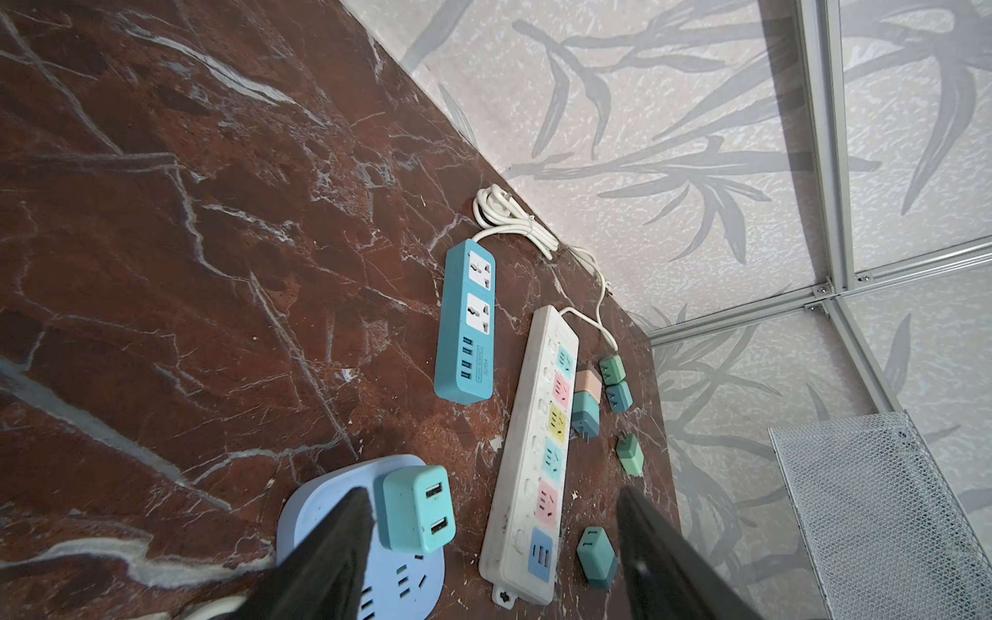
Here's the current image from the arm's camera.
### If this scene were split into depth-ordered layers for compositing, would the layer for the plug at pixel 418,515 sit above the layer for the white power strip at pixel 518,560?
Yes

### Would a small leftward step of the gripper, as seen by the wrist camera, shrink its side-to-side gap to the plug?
Yes

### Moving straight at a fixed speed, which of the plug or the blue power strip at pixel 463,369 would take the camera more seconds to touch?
The blue power strip

